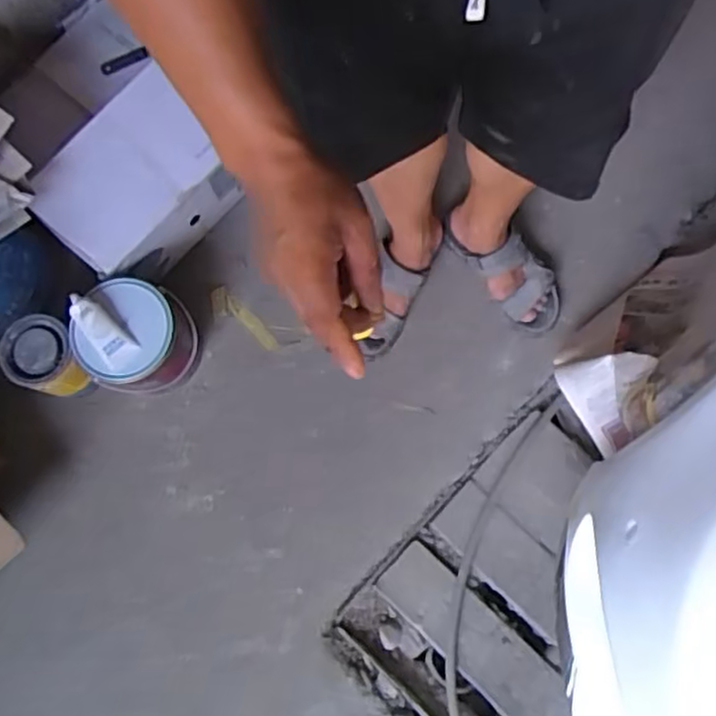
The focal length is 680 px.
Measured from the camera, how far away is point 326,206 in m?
0.401

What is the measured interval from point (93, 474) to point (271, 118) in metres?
0.849

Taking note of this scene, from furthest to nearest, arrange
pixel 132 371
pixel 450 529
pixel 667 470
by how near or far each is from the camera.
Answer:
1. pixel 450 529
2. pixel 132 371
3. pixel 667 470

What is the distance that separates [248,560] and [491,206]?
2.232 feet

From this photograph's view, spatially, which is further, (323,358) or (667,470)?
(323,358)

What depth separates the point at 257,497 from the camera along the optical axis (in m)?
1.136

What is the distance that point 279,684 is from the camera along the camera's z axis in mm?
1069

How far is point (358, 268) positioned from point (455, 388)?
0.744 meters

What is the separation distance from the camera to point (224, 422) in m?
1.153

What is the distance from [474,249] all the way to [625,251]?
0.934ft

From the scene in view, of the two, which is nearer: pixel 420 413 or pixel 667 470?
pixel 667 470

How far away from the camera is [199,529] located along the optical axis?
1.121 metres

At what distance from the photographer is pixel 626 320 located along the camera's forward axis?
1.091 meters

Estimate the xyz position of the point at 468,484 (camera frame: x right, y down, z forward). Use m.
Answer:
(0.181, 0.208, 1.115)

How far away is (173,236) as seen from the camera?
1106 millimetres

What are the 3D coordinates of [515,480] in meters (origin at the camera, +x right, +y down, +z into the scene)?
(0.258, 0.200, 1.111)

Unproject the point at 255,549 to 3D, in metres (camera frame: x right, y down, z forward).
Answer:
(-0.169, 0.316, 1.121)

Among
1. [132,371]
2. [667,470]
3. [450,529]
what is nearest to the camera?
[667,470]

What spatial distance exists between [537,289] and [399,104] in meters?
0.518

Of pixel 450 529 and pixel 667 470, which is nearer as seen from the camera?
pixel 667 470

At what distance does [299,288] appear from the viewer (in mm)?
398

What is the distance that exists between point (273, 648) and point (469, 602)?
32.2cm

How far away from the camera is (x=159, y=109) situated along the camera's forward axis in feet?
3.387
